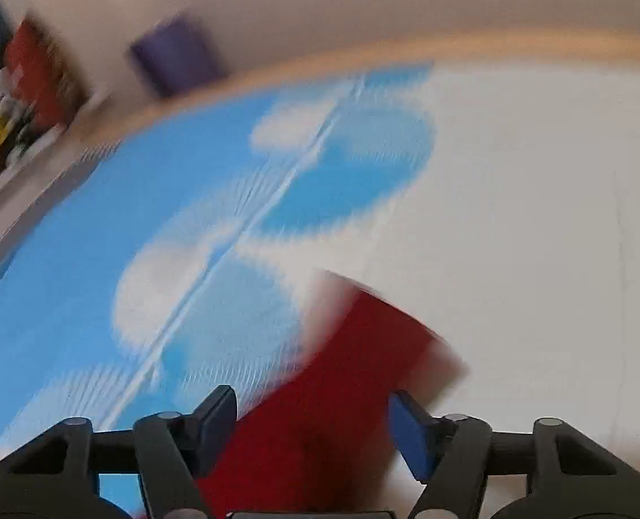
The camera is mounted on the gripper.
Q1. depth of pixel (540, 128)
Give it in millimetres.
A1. 376

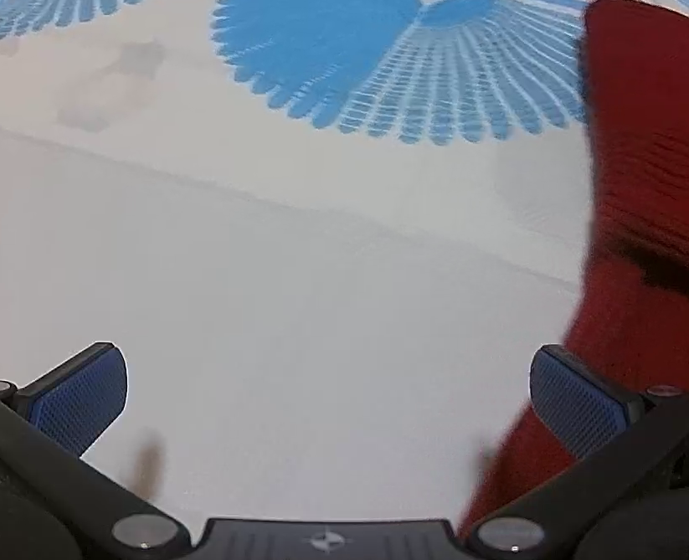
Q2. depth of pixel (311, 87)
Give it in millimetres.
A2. 312

